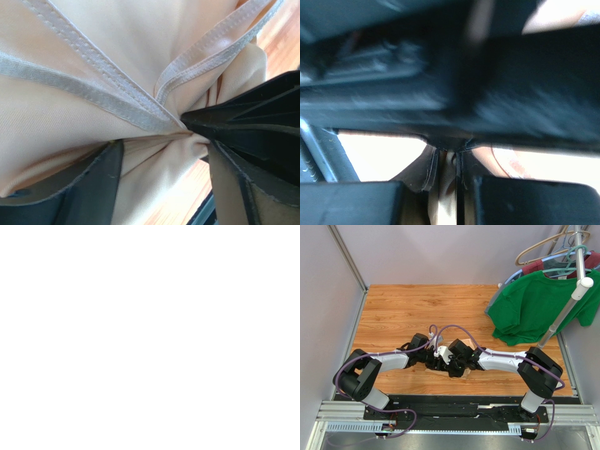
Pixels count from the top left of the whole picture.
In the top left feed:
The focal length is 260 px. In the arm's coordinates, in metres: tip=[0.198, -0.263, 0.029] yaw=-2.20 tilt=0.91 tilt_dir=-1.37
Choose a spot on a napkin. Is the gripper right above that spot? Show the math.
Napkin: at (15, 104)
Going straight down, the gripper lands at: (150, 140)
Error right in the image ≈ -0.070 m
Error up in the image ≈ 0.031 m
Image right, in the arm's axes = (cos(yaw), sin(yaw)) = (cos(-2.20), sin(-2.20)) = (-0.589, -0.808)
Image up, in the arm's axes = (-sin(yaw), cos(yaw)) = (0.808, -0.589)
Move = error right * image right + error up * image up = -0.070 * (-0.589, -0.808) + 0.031 * (0.808, -0.589) = (0.066, 0.038) m
New position = tip + move = (0.198, -0.263) + (0.066, 0.038) = (0.264, -0.225) m
Distance to move = sqrt(0.066^2 + 0.038^2) = 0.076 m
Lined up (within 0.02 m)? 0.076 >= 0.02, so no
